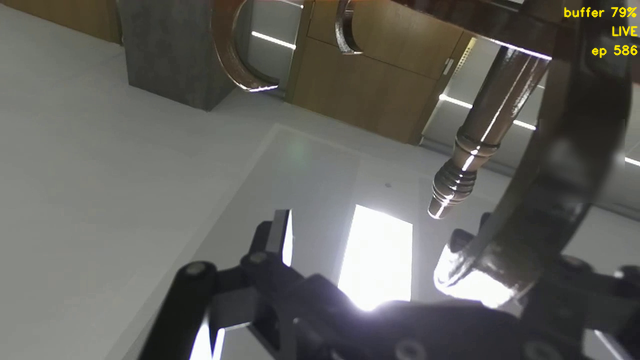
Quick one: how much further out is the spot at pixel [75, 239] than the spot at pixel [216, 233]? 36 cm
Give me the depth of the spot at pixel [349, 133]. 251 cm
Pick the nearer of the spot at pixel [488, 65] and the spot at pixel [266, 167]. the spot at pixel [266, 167]
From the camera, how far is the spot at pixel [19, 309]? 113 cm
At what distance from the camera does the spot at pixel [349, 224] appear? 115 cm
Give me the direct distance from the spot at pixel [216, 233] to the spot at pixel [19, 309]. 75 cm
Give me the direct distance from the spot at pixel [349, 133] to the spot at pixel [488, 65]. 100 cm
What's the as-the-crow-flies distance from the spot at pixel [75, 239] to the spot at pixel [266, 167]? 82 cm
